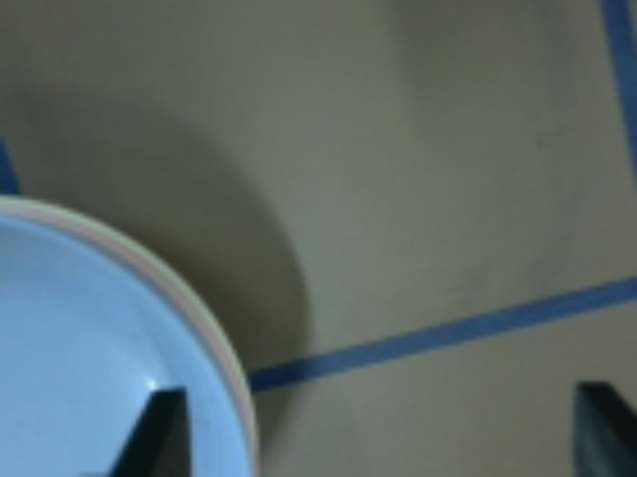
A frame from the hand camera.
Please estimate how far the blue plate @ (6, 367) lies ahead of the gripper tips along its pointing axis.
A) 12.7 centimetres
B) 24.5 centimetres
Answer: A
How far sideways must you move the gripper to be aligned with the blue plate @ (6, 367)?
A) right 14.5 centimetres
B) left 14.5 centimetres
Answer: B
